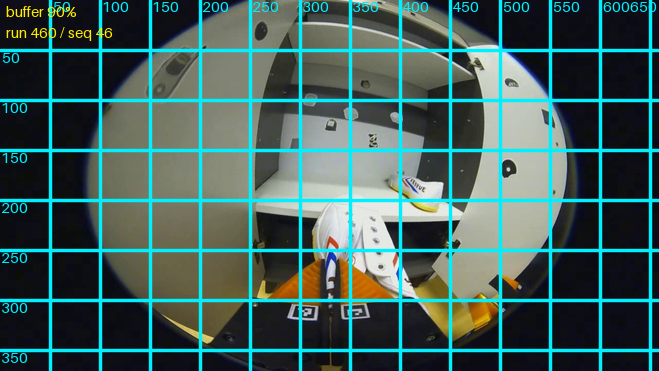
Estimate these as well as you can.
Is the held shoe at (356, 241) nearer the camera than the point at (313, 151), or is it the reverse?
held shoe at (356, 241)

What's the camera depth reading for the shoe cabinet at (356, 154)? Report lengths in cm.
49.4

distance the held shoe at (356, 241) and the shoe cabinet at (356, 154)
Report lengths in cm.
38.7

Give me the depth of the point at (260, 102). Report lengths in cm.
19.6

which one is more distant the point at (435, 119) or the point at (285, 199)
point at (435, 119)

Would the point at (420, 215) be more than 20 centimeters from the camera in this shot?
Yes.

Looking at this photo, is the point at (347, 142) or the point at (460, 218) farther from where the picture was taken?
point at (347, 142)

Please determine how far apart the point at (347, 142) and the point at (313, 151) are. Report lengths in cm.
10.7

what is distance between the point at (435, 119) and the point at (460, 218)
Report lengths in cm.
35.8

